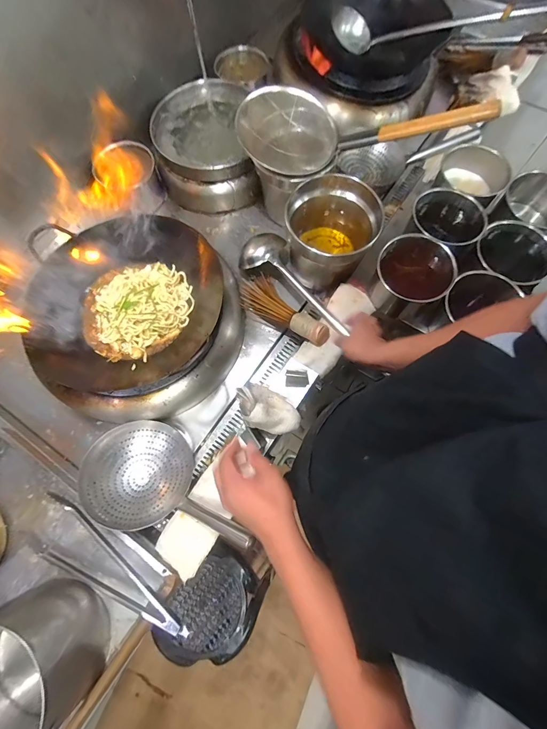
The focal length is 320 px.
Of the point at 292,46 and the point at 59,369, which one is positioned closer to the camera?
the point at 59,369

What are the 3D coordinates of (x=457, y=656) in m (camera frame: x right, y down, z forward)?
(0.102, 0.161, 0.175)

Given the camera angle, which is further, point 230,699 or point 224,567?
point 230,699

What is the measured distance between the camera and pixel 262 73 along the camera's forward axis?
42.82 inches

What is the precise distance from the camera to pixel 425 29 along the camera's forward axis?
0.936 metres

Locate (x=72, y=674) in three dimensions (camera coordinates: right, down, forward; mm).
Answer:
(-360, 555, 568)

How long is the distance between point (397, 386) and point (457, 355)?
0.232 feet

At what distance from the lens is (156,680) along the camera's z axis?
4.047ft

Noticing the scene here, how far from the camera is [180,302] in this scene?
0.751 m

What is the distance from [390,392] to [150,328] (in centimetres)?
56.9

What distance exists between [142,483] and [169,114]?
101.7 centimetres

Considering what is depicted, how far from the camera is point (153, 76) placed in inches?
39.60

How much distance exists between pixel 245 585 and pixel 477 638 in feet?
3.182

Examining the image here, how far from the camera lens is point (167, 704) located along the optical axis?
1198 millimetres

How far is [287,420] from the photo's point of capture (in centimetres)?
68.4

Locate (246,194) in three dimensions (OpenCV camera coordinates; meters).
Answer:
(-0.081, -0.513, 0.957)

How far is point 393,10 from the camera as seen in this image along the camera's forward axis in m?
1.062

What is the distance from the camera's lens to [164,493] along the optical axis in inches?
28.94

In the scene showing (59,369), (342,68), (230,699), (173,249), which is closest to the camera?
(59,369)

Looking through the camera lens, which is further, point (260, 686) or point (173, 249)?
point (260, 686)

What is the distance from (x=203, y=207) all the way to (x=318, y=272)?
42.7 cm

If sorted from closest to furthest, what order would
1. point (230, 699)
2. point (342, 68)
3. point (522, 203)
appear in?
point (522, 203) → point (342, 68) → point (230, 699)

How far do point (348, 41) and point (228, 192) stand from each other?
0.676 metres
